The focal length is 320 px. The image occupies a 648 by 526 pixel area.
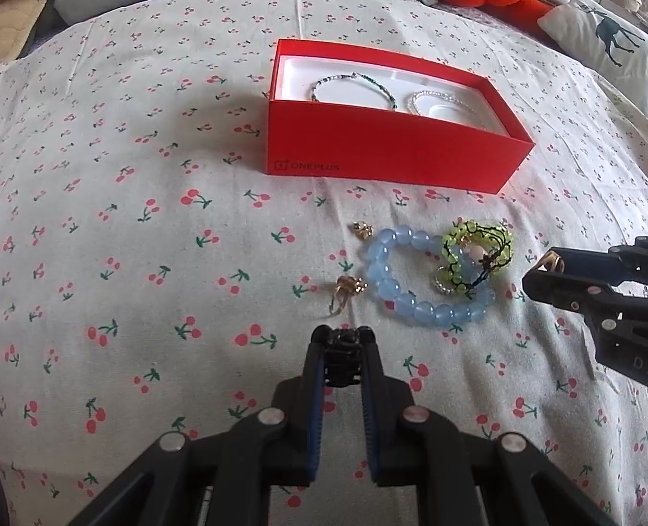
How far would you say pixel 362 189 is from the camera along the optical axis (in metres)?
0.198

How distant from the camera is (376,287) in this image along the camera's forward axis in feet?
0.535

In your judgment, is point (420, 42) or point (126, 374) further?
point (420, 42)

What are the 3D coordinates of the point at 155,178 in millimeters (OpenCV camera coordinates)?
(-106, -53, 177)

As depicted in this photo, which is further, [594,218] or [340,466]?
[594,218]

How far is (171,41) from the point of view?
27.7 centimetres

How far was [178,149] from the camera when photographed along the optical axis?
19.2 centimetres

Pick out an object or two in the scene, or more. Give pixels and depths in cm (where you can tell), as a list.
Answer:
- blue bead bracelet [418,279]
- small ring [342,294]
- red box [386,149]: 18.3 cm
- green corded bracelet [480,253]
- earring [363,228]: 17.9 cm
- deer-print pillow [611,44]

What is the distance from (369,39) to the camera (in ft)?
1.041

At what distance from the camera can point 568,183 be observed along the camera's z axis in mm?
244

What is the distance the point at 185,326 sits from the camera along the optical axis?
13.8 centimetres

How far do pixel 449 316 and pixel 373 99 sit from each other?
0.494ft

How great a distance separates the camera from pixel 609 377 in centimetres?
13.1

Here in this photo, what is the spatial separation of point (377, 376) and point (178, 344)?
3.72 inches

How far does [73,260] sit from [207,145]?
114 mm

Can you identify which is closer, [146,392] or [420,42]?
[146,392]

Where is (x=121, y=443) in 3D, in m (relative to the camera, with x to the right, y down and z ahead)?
(-0.091, 0.078, 0.105)

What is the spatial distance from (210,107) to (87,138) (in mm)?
111
